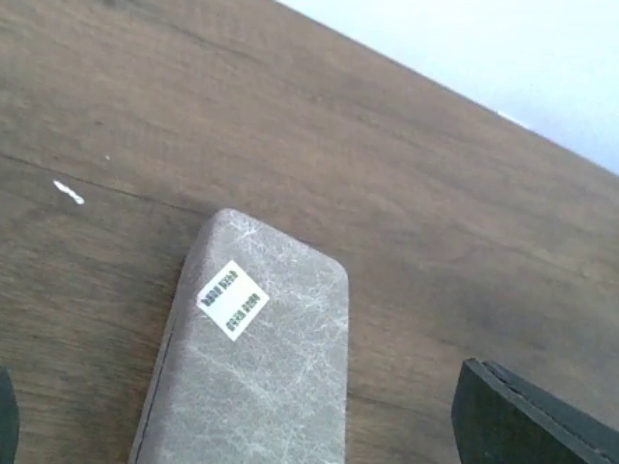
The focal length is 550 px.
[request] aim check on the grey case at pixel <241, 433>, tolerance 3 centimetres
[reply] no
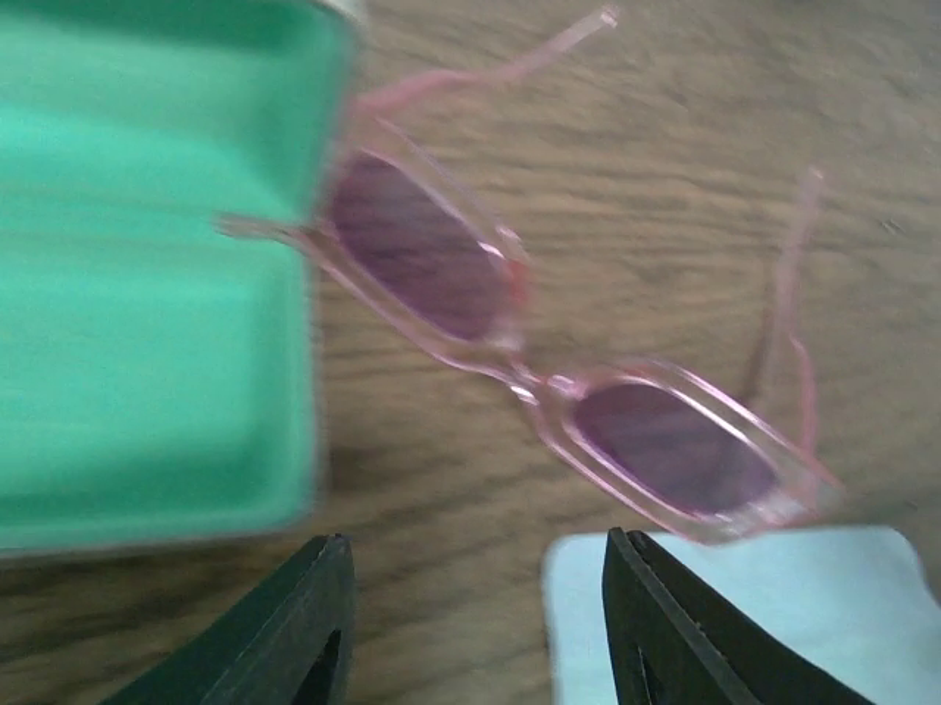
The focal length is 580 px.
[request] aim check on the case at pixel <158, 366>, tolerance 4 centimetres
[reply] no
